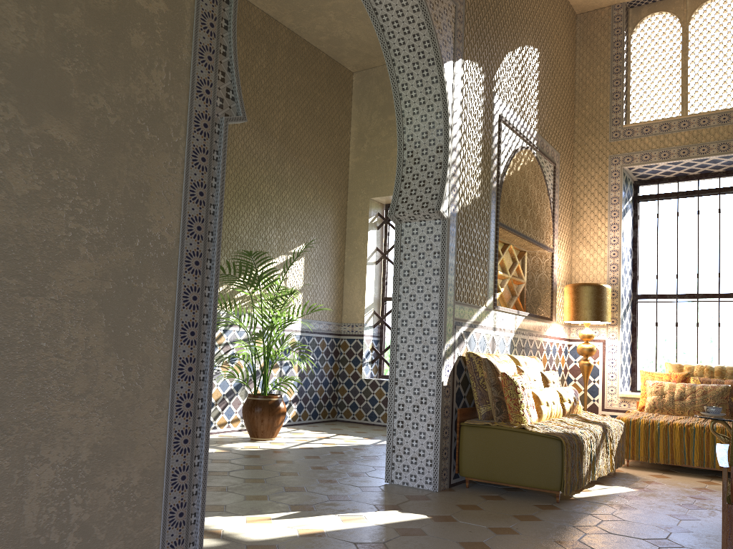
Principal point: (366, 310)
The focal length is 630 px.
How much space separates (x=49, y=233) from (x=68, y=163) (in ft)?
1.35

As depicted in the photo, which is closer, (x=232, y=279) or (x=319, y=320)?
(x=232, y=279)

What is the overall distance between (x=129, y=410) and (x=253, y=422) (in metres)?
6.75

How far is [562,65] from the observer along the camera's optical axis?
36.3 ft

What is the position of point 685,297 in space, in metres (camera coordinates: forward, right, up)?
(11.23, 5.65, 0.22)

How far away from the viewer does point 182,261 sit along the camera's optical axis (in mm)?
4153

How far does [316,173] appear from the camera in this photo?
44.2ft

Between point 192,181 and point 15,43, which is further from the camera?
point 192,181

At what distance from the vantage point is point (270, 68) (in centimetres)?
1231

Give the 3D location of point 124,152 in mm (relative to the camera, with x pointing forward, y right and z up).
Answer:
(3796, -1451, 943)

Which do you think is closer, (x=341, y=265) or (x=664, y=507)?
(x=664, y=507)

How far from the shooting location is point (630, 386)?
1153 cm

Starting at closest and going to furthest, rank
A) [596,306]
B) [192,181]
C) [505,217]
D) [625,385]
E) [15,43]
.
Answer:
[15,43]
[192,181]
[505,217]
[596,306]
[625,385]

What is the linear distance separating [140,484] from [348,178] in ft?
37.3

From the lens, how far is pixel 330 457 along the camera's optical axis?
9.18 meters

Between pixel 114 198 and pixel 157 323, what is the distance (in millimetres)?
804

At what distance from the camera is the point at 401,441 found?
24.2ft

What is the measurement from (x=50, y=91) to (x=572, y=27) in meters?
10.5

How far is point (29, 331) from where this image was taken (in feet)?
10.9

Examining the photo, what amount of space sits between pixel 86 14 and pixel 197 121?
35.5 inches

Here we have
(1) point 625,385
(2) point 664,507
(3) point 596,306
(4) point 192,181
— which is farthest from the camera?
(1) point 625,385

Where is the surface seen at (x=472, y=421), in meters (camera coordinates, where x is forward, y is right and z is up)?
(7.36, 1.23, -1.30)

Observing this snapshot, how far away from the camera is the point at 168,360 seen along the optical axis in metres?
4.06
